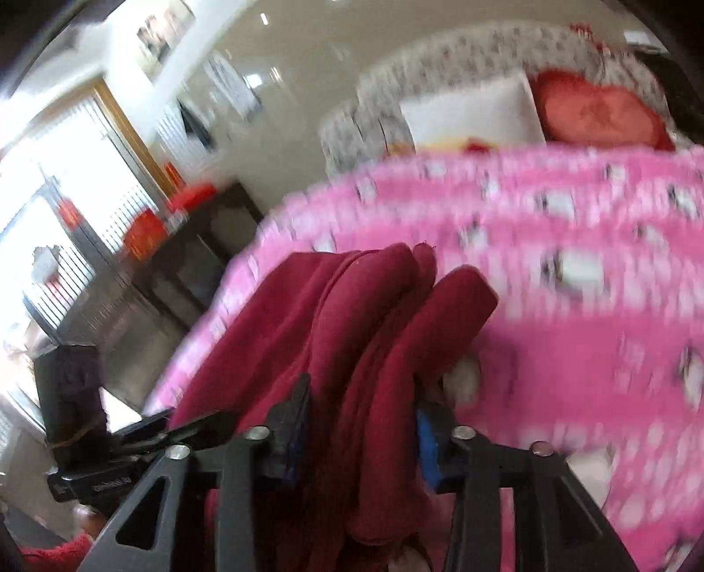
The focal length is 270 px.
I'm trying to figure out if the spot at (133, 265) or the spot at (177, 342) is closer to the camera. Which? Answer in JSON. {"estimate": "spot at (133, 265)"}
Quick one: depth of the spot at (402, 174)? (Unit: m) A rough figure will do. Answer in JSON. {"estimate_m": 0.4}
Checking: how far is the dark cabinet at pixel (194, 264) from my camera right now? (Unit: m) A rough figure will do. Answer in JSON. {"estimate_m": 2.2}
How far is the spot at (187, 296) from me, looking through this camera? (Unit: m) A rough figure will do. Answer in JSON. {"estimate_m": 1.4}
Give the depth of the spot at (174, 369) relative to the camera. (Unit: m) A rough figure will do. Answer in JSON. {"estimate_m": 0.4}
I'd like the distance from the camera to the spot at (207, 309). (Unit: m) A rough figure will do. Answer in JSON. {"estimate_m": 1.5}
